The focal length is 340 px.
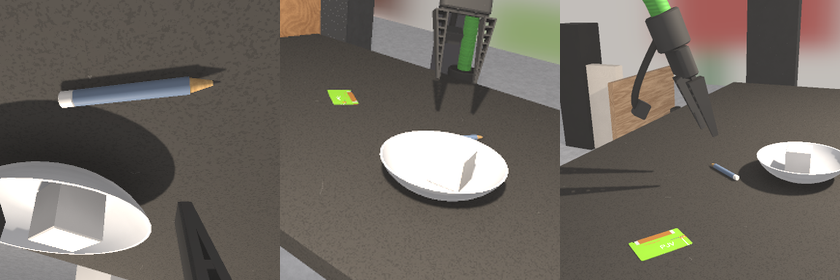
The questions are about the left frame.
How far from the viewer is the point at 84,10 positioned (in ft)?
0.580

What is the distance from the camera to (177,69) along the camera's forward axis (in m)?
0.209

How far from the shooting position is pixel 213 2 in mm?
174

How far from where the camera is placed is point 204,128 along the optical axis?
10.05 inches

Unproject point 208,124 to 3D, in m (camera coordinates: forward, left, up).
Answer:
(0.252, -0.048, 0.011)

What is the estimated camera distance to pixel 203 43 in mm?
193

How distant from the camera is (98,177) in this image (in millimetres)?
270

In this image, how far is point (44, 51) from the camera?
198 millimetres

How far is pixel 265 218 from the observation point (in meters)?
0.391

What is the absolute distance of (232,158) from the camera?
289mm

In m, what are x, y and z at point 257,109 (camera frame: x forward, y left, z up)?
(0.238, -0.078, 0.020)
